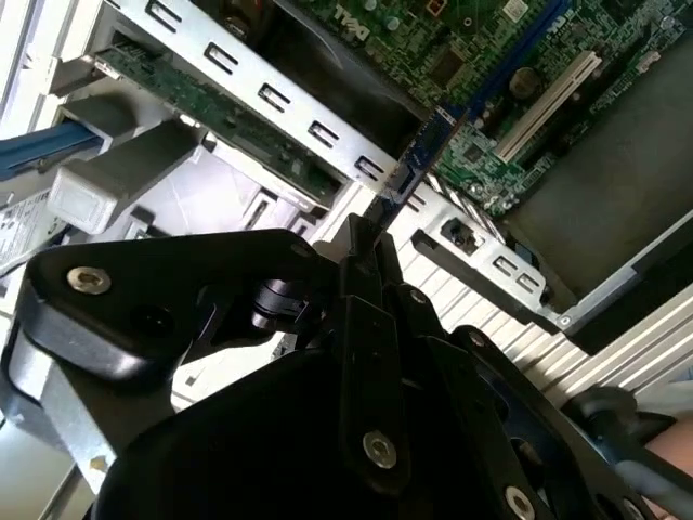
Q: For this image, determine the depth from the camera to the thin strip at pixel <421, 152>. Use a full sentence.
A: The camera is 13.5 centimetres from the thin strip at pixel <421, 152>.
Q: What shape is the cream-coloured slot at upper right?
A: long, narrow rectangle
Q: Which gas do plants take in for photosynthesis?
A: carbon dioxide
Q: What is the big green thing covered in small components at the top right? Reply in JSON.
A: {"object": "circuit board"}
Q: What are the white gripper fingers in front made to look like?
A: The gripper is black, not white.
